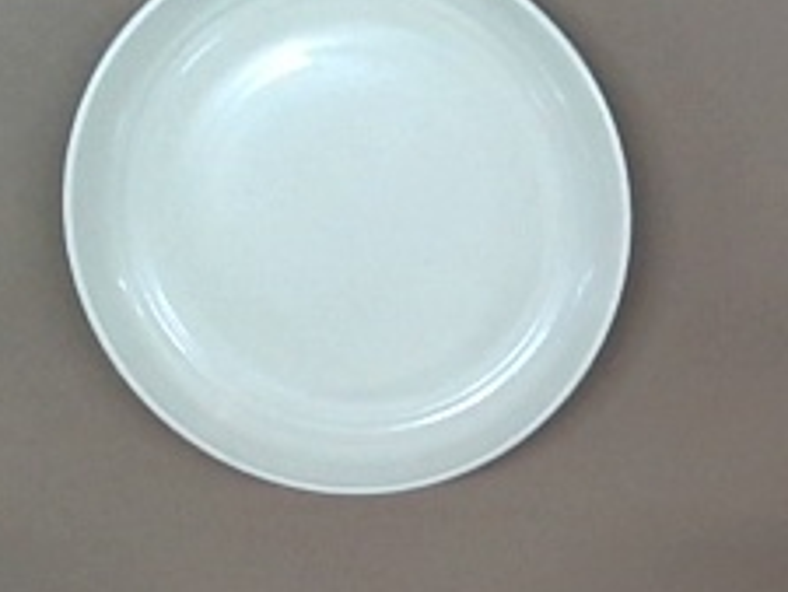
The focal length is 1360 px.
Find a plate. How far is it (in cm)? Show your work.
Location: (344, 194)
Endpoints: (64, 210), (628, 210)
Span in the image = 628 − 64 = 564 px
True span ≈ 19.8 cm
Depth = focal length × true span ÷ span in the image = 1360 × 19.8 ÷ 564 = 47.7 cm
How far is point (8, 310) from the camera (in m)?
0.508
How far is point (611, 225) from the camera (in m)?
0.484
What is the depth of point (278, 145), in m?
0.486
